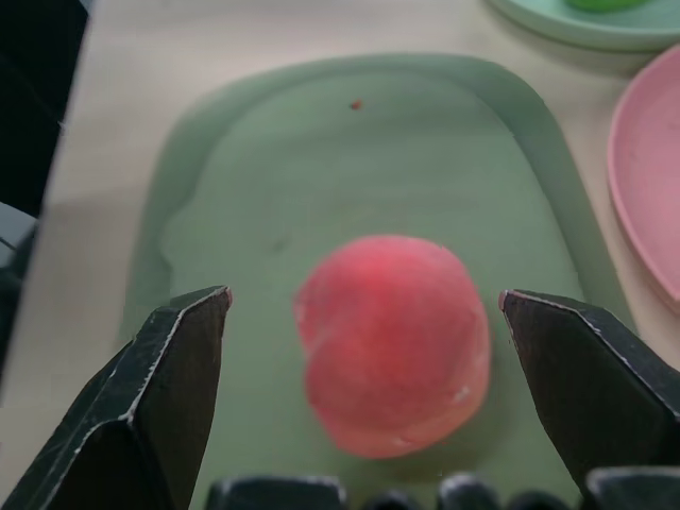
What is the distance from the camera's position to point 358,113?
218 millimetres

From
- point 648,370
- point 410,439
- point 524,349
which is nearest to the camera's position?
point 648,370

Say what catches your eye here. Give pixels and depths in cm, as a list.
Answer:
- peach (394, 339): 11.2 cm

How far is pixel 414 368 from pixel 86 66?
0.956ft

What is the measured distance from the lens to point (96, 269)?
197mm

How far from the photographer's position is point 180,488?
0.07 meters

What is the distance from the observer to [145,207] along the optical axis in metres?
0.20

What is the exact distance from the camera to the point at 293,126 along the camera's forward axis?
21.8cm

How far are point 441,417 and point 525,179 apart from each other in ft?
0.40

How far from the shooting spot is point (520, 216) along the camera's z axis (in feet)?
0.59

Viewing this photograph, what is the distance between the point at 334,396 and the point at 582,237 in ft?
0.41

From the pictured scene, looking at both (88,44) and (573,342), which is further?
(88,44)

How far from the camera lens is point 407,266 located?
0.12 meters

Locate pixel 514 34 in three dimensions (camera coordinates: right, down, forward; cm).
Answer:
(10.3, -12.6, 23.7)

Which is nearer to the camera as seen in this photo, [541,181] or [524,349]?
[524,349]

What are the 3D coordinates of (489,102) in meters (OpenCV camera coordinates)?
(0.078, -0.077, 0.212)

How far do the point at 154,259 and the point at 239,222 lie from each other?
42 mm

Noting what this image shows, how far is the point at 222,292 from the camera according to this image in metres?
0.10
